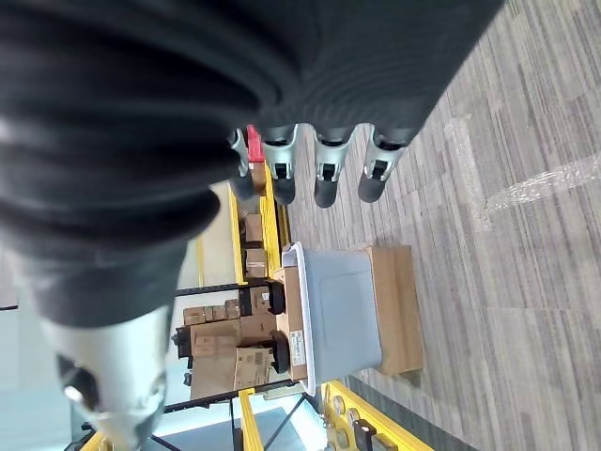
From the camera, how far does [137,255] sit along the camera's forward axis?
0.07 meters

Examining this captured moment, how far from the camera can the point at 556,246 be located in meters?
0.72

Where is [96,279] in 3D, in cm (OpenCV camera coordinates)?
(-4.4, 0.9, 6.9)

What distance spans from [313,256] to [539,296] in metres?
0.66

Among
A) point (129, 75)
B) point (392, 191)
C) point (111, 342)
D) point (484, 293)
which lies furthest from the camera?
point (392, 191)

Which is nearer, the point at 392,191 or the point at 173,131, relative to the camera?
the point at 173,131

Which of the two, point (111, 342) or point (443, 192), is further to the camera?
point (443, 192)

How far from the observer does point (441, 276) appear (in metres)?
1.09

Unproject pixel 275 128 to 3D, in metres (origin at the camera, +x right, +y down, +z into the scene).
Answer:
(-0.004, -0.048, 0.127)

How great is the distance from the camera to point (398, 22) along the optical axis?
6.6 centimetres

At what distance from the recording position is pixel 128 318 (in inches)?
3.08

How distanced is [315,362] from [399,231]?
671 millimetres

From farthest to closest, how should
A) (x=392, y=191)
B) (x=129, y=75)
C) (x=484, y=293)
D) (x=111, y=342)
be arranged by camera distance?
(x=392, y=191), (x=484, y=293), (x=111, y=342), (x=129, y=75)

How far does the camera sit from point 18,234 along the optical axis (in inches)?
2.44

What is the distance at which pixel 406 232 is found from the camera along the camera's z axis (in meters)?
1.27

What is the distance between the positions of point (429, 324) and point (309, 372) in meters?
0.51

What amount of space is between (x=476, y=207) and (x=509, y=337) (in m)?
0.40

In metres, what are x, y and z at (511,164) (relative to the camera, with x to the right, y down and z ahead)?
(0.625, -0.208, 0.815)

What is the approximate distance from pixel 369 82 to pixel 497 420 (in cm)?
118.9

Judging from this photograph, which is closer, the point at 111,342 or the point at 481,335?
the point at 111,342

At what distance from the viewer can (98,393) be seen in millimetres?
88

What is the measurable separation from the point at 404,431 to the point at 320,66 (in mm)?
1342

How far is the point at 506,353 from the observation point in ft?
2.82
